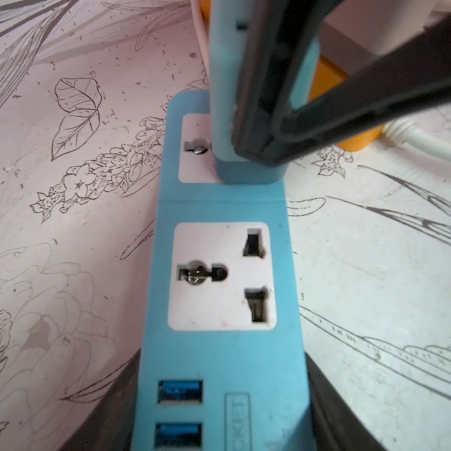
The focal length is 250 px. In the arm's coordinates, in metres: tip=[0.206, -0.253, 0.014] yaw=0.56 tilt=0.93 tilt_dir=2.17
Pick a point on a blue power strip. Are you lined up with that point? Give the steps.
Blue power strip: pixel (221, 382)
Spot straight below the gripper: (224, 363)
Offset right in the picture ≈ 0.000 m
Offset up in the picture ≈ -0.004 m
Picture right, in the arm's axes = (cos(yaw), sin(yaw)) = (cos(0.56), sin(0.56)) = (0.847, 0.531)
Picture up, in the arm's axes = (-sin(yaw), cos(yaw)) = (-0.531, 0.847)
Move = offset right · picture right + offset up · picture up = 0.000 · (0.847, 0.531) + (-0.004) · (-0.531, 0.847) = (0.002, -0.003) m
Goal = tip + move = (0.206, -0.253) + (0.002, -0.003) = (0.208, -0.256) m
Distance to move = √(0.002² + (-0.003)²) = 0.004 m
Lined up (within 0.02 m)? 0.004 < 0.02, so yes
